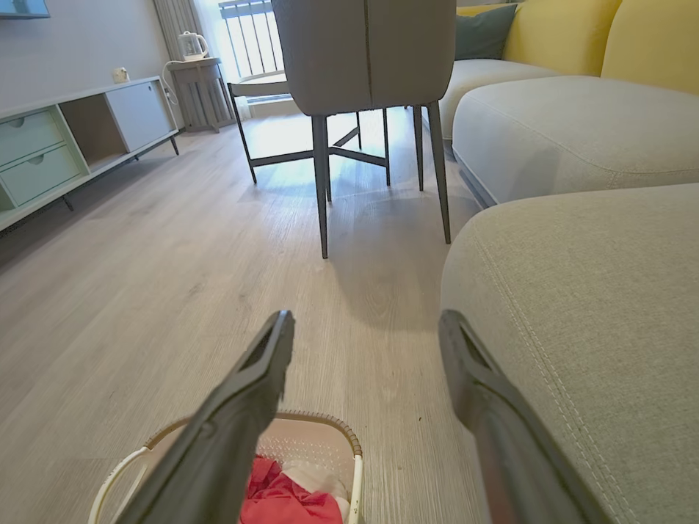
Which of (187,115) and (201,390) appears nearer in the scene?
(201,390)

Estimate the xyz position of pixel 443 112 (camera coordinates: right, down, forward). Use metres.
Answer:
(0.443, -0.708, 1.688)

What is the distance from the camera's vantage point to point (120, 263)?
1.302 metres

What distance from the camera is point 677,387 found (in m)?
0.233

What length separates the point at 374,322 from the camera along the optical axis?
843 millimetres

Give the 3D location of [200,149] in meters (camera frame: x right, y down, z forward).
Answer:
(-1.128, -0.856, 2.770)

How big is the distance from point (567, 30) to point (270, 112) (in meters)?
2.291

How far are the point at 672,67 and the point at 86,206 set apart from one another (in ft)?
8.682

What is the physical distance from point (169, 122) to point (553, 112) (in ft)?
7.975

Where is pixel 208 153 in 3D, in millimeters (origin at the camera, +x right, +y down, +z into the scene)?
(-999, -770, 2593)

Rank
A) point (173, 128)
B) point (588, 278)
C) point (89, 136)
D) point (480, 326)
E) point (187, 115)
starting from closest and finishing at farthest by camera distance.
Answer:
1. point (588, 278)
2. point (480, 326)
3. point (89, 136)
4. point (173, 128)
5. point (187, 115)

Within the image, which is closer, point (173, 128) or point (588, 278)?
point (588, 278)

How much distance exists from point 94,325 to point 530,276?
110.7 centimetres

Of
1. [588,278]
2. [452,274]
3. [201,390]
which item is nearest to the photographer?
[588,278]

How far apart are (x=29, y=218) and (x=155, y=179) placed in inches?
25.65

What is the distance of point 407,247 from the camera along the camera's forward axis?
111.3 cm

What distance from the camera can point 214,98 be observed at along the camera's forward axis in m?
2.918

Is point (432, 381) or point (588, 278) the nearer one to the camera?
point (588, 278)

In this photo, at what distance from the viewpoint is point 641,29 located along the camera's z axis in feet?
4.221

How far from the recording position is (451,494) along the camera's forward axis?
51.1cm

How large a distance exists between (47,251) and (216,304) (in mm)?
1033

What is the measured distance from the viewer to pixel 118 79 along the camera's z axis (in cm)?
240.7

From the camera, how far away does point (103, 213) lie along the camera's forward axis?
1793mm
